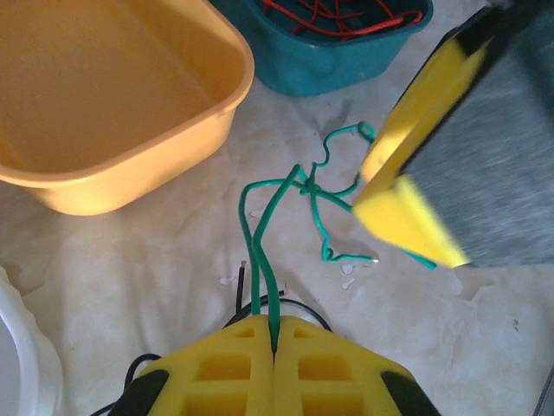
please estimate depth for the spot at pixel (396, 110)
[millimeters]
147 millimeters from the camera.
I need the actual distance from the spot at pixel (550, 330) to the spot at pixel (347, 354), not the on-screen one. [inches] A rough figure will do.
Straight line: 10 inches.
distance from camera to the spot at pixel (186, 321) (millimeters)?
I'd estimate 199 millimeters.
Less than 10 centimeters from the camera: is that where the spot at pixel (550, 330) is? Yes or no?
no
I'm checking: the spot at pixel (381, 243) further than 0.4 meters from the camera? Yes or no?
no
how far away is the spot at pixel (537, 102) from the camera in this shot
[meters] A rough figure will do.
Somewhere near 0.07 meters.
